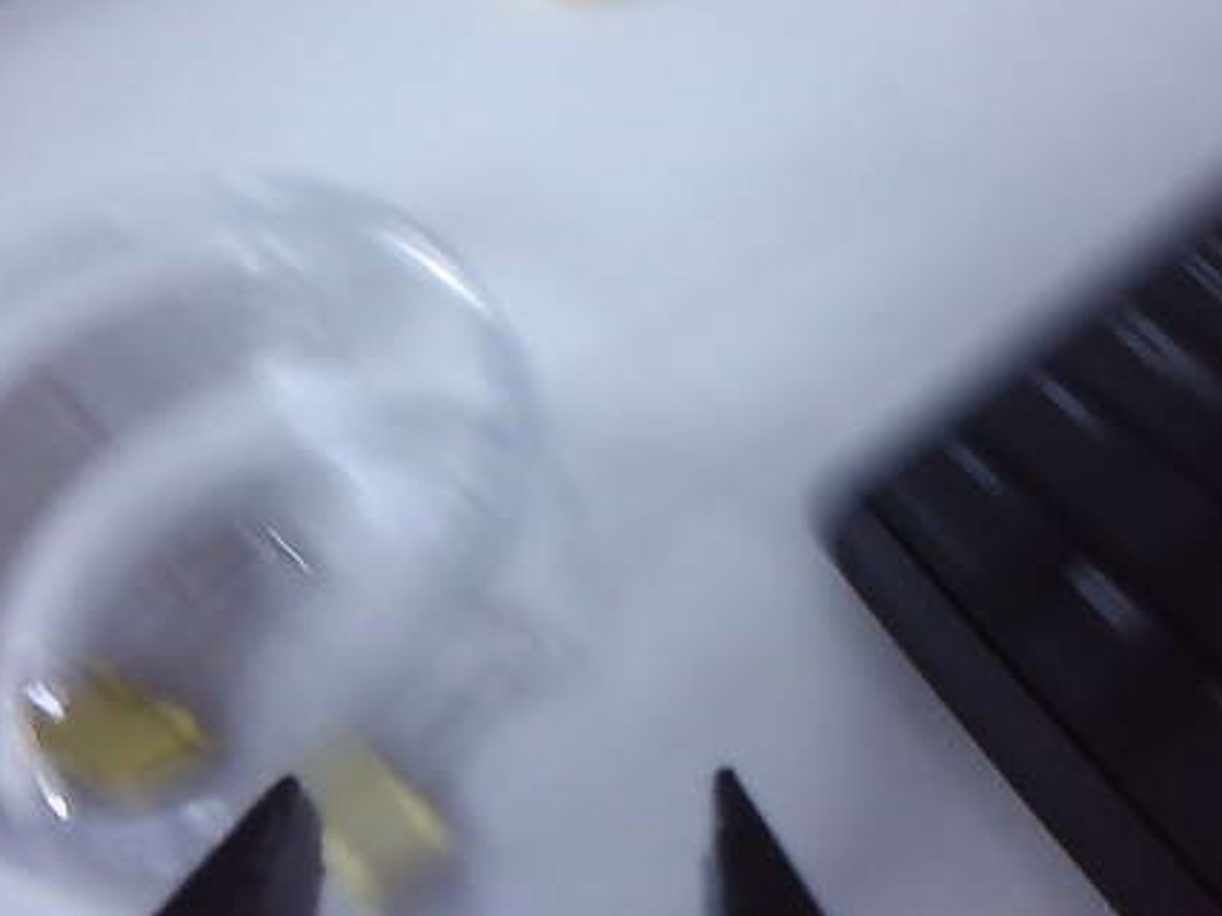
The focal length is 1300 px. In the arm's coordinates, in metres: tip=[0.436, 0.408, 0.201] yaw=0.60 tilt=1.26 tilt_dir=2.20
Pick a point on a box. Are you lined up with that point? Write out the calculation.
Box: at (170, 519)
Where the gripper would land if lowered straight down: below the image
Error right in the image ≈ -0.089 m
Error up in the image ≈ 0.088 m
Image right, in the arm's axes = (cos(yaw), sin(yaw)) = (cos(0.60), sin(0.60)) = (0.825, 0.565)
Image up, in the arm's axes = (-sin(yaw), cos(yaw)) = (-0.565, 0.825)
Move = error right × image right + error up × image up = -0.089 × (0.825, 0.565) + 0.088 × (-0.565, 0.825) = (-0.123, 0.022) m
Target = tip + move = (0.436, 0.408) + (-0.123, 0.022) = (0.313, 0.430) m
Distance to move = √((-0.123)² + 0.022²) = 0.125 m
Lined up (within 0.02 m)? 0.125 ≥ 0.02, so no
